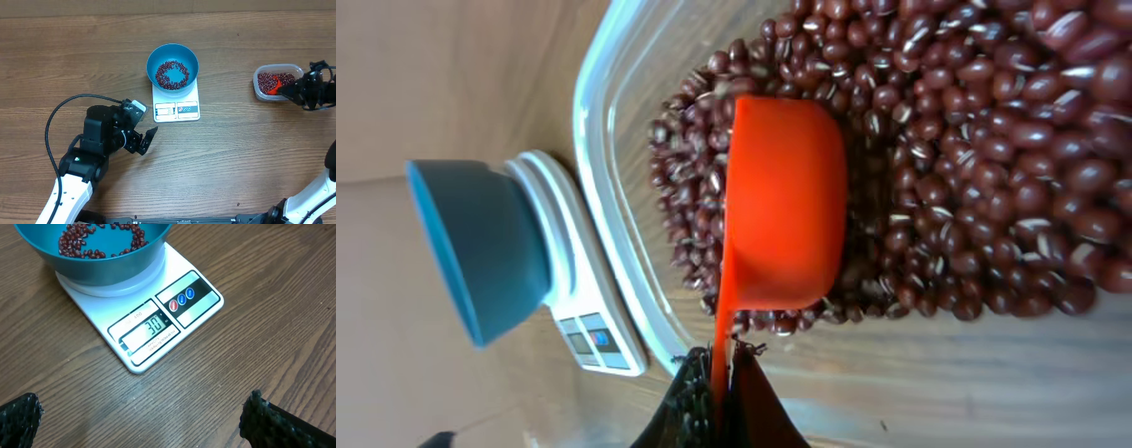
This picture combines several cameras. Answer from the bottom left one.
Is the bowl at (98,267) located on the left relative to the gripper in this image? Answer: yes
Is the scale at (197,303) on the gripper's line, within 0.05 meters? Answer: no
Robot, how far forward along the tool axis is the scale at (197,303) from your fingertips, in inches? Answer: 7.2
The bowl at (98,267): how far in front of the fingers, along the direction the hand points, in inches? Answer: 4.9
